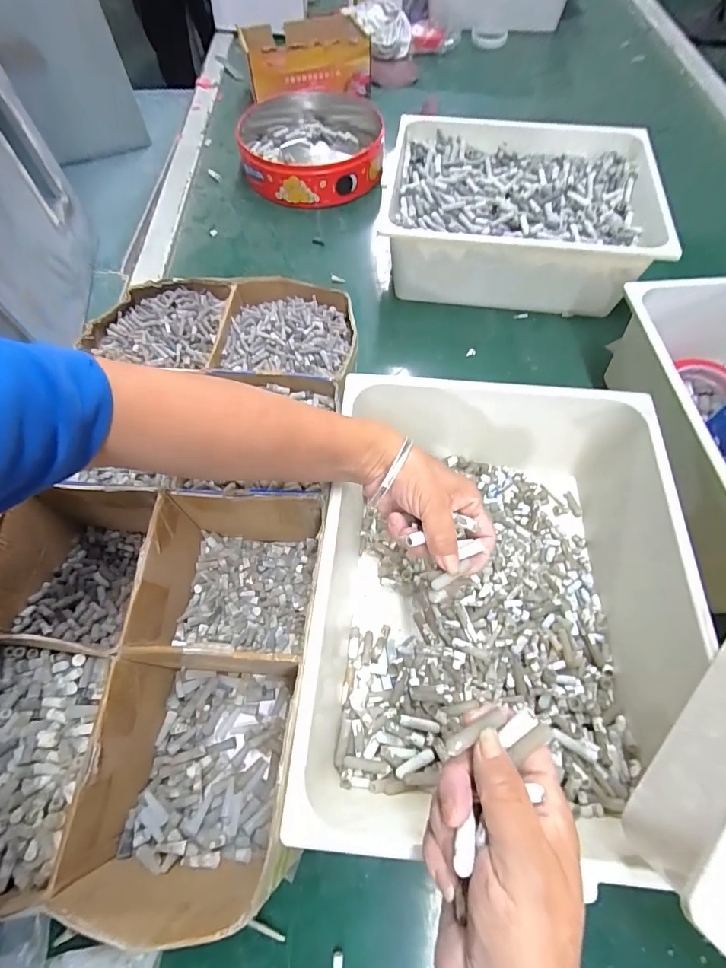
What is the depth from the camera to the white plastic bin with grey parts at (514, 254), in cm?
63.2
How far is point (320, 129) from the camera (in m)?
0.745
